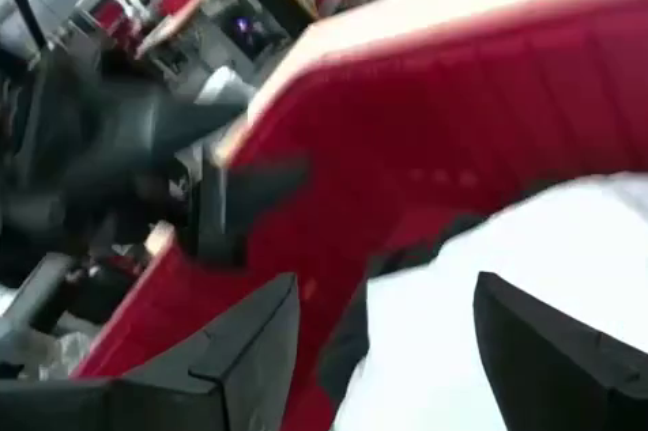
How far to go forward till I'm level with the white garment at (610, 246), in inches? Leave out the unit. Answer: 4.9
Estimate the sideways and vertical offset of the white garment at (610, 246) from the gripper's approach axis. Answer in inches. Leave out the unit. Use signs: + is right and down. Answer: (5.3, 1.7)
